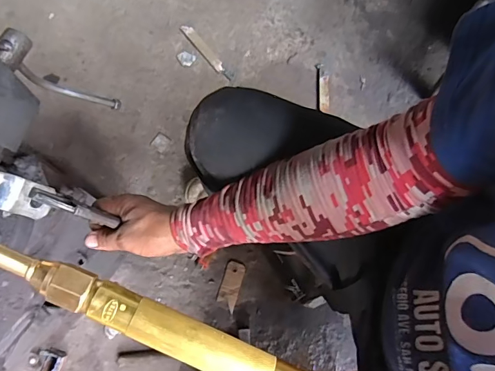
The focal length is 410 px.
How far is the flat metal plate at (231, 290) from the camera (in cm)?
83.7
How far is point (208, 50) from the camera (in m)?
0.957
